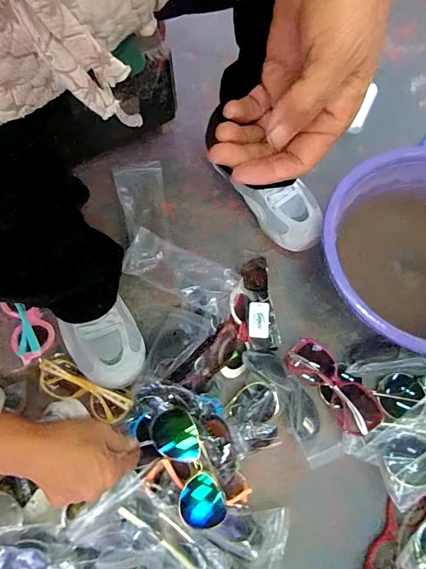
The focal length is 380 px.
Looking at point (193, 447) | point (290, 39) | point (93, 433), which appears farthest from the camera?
point (193, 447)

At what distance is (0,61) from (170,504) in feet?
1.501

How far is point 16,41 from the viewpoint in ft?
0.456

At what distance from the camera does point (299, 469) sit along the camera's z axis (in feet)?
1.680

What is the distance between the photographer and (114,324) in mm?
516

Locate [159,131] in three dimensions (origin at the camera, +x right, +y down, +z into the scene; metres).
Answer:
(-0.095, -0.268, 0.661)

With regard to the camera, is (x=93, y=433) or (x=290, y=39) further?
(x=93, y=433)

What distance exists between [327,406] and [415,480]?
0.133m

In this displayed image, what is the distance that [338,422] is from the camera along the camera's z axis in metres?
0.527

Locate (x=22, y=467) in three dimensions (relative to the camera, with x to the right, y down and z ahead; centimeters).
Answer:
(-16.8, 16.1, 33.2)

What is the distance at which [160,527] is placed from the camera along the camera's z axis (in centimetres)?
43.1

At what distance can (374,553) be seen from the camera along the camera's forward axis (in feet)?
1.550

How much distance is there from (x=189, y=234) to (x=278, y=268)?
0.502 feet

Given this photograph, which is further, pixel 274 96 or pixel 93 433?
pixel 93 433

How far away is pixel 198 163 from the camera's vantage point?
26.08 inches

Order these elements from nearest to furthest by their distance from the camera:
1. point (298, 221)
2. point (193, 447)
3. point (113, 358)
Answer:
point (193, 447)
point (113, 358)
point (298, 221)

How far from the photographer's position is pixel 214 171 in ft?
2.151

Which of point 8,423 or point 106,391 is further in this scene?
point 106,391

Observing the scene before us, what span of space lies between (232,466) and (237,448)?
0.019 metres

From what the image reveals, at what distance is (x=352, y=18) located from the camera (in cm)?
17.2

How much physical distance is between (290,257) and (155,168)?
274 mm

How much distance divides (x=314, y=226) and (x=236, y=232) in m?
0.124

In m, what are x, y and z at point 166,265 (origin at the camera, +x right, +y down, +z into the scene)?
(-0.069, -0.028, 0.557)
